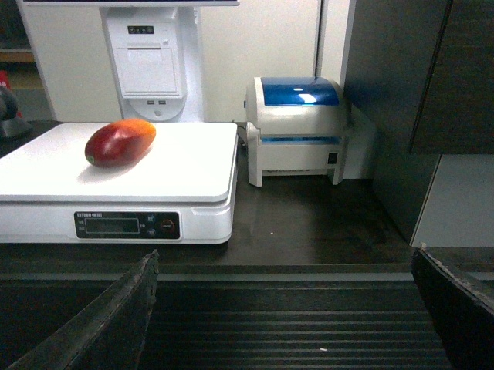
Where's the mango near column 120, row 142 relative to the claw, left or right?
Left
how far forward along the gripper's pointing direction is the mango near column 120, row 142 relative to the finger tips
Approx. 30.2 centimeters
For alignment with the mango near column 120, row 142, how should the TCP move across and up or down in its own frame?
Left 18.7 centimeters and down 7.7 centimeters
